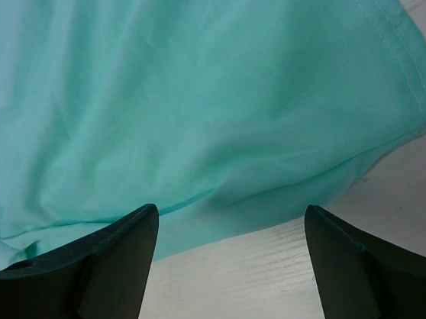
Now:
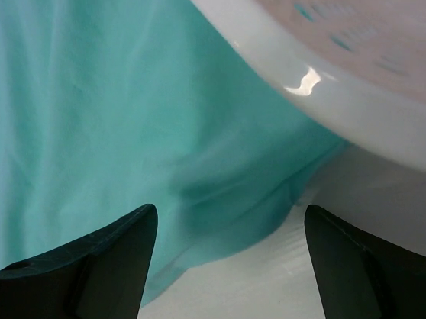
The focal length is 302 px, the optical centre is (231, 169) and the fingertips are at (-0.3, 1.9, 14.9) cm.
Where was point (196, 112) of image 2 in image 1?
[274, 86]
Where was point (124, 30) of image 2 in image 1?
[215, 1]
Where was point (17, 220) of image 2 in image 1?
[43, 169]
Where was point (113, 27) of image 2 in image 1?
out of view
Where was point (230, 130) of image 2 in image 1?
[306, 107]
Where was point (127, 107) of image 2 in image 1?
[199, 73]
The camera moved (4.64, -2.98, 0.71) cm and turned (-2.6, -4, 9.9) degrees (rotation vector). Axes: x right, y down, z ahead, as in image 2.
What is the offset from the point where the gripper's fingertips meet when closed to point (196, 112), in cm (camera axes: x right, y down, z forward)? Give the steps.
Match in image 1: (274, 86)
Lens distortion: small
Without the rotation = (274, 86) rotated by (2.6, 4, -9.9) degrees = (280, 62)
Disparity in x = 280 − 196 = 84 px
Pixels from centre = 280 − 231 = 49 px
Depth = (focal length × move right − pixels from centre × move ahead) ÷ disparity = (302 × 4.64 − 49 × 0.71) ÷ 84 = (1401.28 − 34.79) ÷ 84 = 1366.49 ÷ 84 = 16.3 cm
Right of the camera = (x − centre x) × depth ÷ focal length = (196 − 231) × 16.3 ÷ 302 = -1.9 cm
Down from the camera = (y − centre y) × depth ÷ focal length = (112 − 169) × 16.3 ÷ 302 = -3.1 cm
Offset = (right, down, depth) − fingertips = (-1.9, -3.1, 16.3) − (-0.3, 1.9, 14.9) = (-1.6, -5.0, 1.4) cm
Between the fingers? no
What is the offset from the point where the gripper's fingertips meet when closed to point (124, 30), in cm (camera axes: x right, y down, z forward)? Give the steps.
Match in image 1: (215, 1)
Lens distortion: small
Without the rotation = (215, 1) rotated by (2.6, 4, -9.9) degrees = (205, -13)
Disparity in x = 205 − 124 = 81 px
Pixels from centre = 205 − 231 = -26 px
Depth = (focal length × move right − pixels from centre × move ahead) ÷ disparity = (302 × 4.64 − (-26) × 0.71) ÷ 81 = (1401.28 − (-18.46)) ÷ 81 = 1419.74 ÷ 81 = 17.5 cm
Right of the camera = (x − centre x) × depth ÷ focal length = (124 − 231) × 17.5 ÷ 302 = -6.2 cm
Down from the camera = (y − centre y) × depth ÷ focal length = (30 − 169) × 17.5 ÷ 302 = -8.1 cm
Offset = (right, down, depth) − fingertips = (-6.2, -8.1, 17.5) − (-0.3, 1.9, 14.9) = (-5.9, -10.0, 2.6) cm
Between the fingers? no
